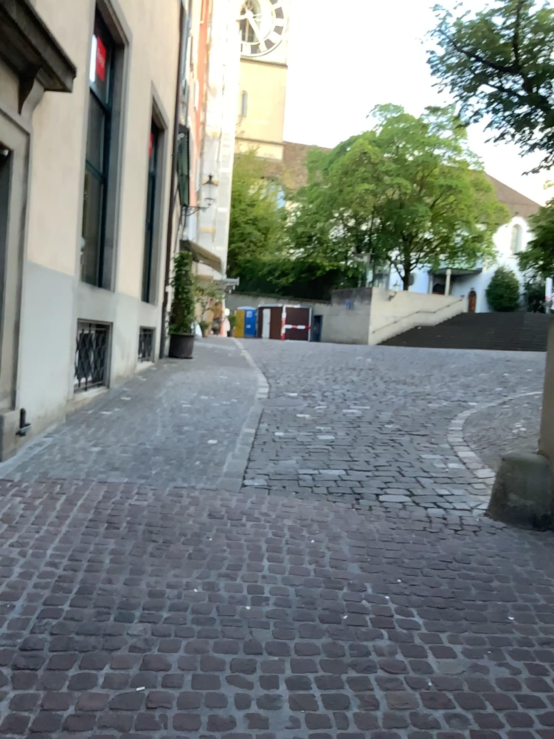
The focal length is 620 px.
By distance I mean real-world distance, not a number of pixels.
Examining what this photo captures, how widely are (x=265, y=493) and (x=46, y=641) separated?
223 centimetres

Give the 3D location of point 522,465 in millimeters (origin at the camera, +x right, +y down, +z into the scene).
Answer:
(1607, 674, 4023)

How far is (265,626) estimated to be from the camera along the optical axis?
2641 millimetres

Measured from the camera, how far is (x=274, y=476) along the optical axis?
486cm

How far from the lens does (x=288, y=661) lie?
239 centimetres

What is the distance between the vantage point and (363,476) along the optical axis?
16.0ft

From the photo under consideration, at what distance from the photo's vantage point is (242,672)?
90.4 inches

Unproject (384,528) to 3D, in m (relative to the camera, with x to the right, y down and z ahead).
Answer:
(0.69, 1.06, 3.92)

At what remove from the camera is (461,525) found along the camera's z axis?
4.02m

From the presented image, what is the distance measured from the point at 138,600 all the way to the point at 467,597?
5.17ft

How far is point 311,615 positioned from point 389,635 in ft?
1.16

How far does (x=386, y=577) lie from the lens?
3197 mm

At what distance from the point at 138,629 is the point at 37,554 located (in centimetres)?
93

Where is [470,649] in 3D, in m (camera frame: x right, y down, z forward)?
(0.80, 1.19, 2.55)

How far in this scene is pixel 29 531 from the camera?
137 inches

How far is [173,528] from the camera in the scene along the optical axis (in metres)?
3.67
